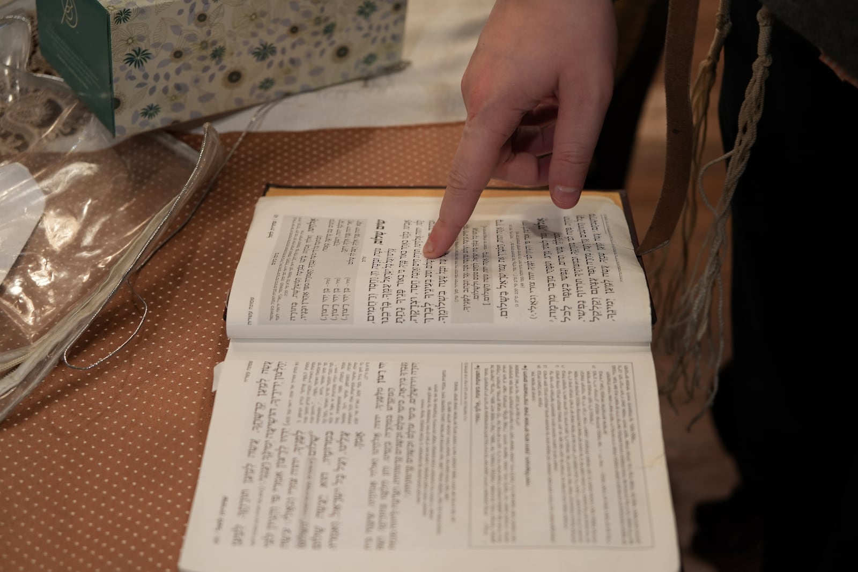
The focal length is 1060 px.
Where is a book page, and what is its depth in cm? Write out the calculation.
Position in the image: (450, 289)
Opposite edges: (238, 268), (643, 275)
Span in pixels = √((643 − 238)² + (275 − 268)²) = 405 px
Actual span ≈ 20.5 cm
Depth = focal length × actual span / span in pixels = 1060 × 20.5 / 405 = 53.7 cm
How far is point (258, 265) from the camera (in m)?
0.543
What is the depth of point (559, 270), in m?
0.535
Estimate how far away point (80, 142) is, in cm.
61.7
